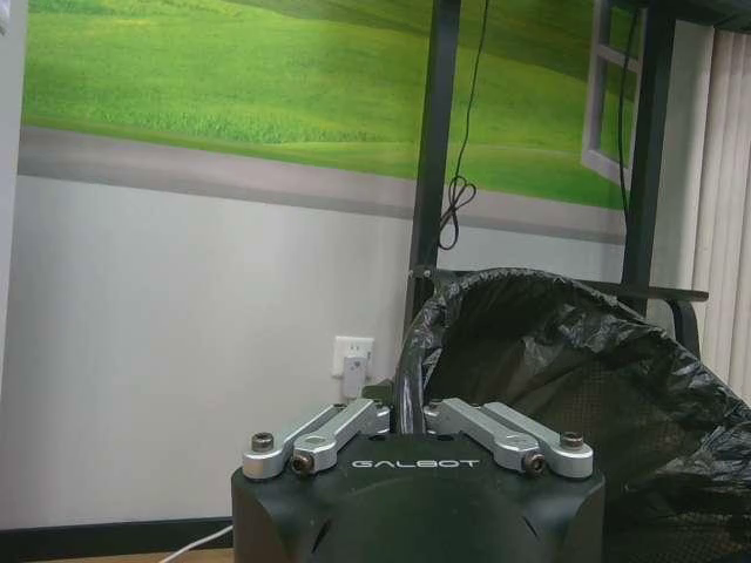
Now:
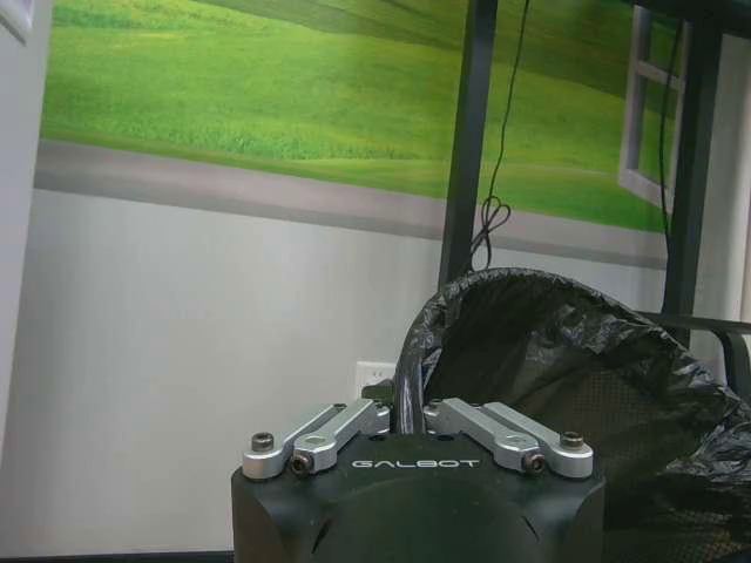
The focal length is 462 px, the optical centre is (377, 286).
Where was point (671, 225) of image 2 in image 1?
[630, 202]
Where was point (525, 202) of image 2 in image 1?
[490, 181]
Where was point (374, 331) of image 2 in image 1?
[351, 307]
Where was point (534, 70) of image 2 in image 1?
[499, 54]
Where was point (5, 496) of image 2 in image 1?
[0, 471]
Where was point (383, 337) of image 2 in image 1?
[359, 312]
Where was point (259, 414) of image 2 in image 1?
[243, 388]
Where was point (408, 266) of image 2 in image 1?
[382, 245]
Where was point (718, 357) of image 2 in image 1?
[670, 325]
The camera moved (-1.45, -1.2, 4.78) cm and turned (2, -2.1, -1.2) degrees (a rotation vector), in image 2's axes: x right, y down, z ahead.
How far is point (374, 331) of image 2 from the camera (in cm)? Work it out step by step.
Match in image 1: (351, 307)
Lens distortion: small
Without the rotation = (351, 307) rotated by (-2, 2.1, 1.2) degrees = (367, 323)
Shift in y = 323 − 331 = -8 px, too small to triangulate
Depth by eye ≈ 91.2 cm
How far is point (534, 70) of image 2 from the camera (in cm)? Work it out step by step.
Match in image 1: (499, 54)
Lens distortion: small
Without the rotation = (499, 54) rotated by (-2, 2.1, 1.2) degrees = (520, 74)
Shift in x = 520 − 534 = -14 px
Pixels from centre = 520 − 377 = 143 px
Depth = (focal length × move right − pixels from centre × move ahead) / shift = (462 × (-1.45) − 143 × 4.78) / (-14) = (-669.9 − 683.54) / (-14) = -1353.44 / (-14) = 96.7 cm
